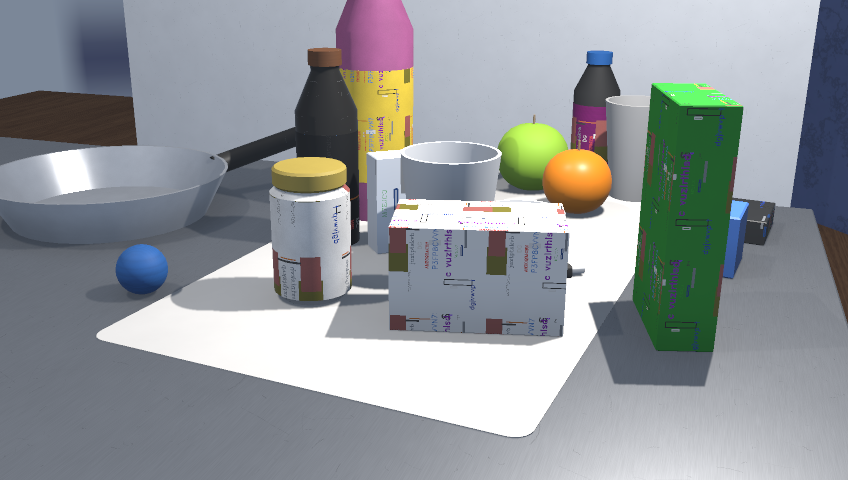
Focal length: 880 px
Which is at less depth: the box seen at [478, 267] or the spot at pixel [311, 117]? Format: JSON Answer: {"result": "box seen at [478, 267]"}
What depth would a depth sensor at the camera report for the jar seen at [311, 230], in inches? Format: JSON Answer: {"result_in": 25.8}
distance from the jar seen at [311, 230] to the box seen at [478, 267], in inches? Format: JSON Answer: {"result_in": 5.1}
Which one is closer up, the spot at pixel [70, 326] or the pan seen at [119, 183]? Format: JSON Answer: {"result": "spot at pixel [70, 326]"}
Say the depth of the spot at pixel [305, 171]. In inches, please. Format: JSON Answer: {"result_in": 25.7}
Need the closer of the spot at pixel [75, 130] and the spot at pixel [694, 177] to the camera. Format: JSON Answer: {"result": "spot at pixel [694, 177]"}
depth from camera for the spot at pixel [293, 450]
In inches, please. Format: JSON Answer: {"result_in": 19.2}
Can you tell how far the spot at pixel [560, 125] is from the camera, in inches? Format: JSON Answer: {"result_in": 53.6}
